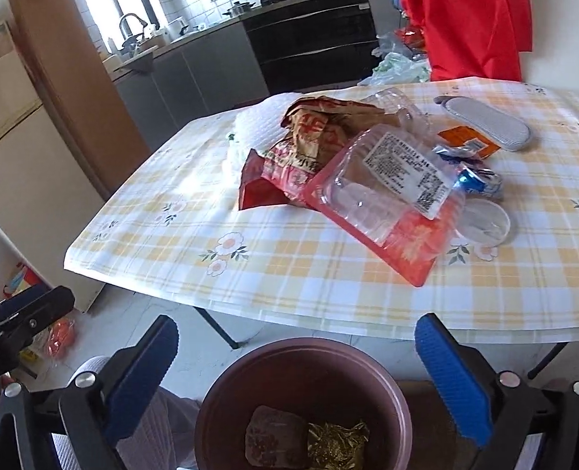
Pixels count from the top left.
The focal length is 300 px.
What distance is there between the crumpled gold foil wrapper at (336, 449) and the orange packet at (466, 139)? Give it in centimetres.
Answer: about 57 cm
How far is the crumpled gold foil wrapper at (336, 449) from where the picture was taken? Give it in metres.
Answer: about 0.44 m
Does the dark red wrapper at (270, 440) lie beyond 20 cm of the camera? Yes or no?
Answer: yes
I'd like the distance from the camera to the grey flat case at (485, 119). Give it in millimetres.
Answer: about 358 mm
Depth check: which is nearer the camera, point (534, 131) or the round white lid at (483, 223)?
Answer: the round white lid at (483, 223)
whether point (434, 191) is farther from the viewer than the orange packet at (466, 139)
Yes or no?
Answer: no
